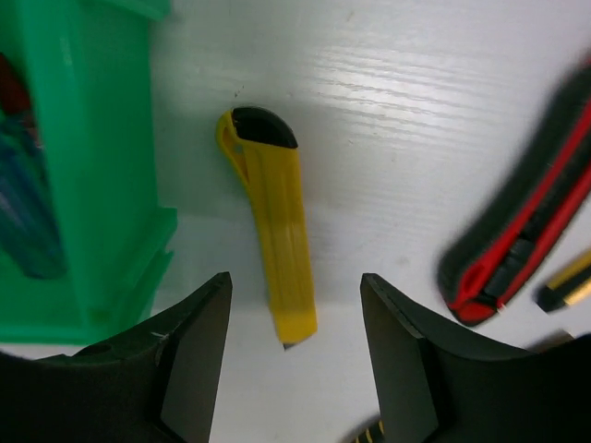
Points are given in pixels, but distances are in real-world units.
range the point at x=286, y=141 to the point at x=456, y=410: 11.9 cm
range the point at x=442, y=269 to the point at x=223, y=383: 14.6 cm
range the point at x=569, y=106 to the point at x=97, y=158: 19.2 cm
the point at x=442, y=269 depth value: 19.6 cm
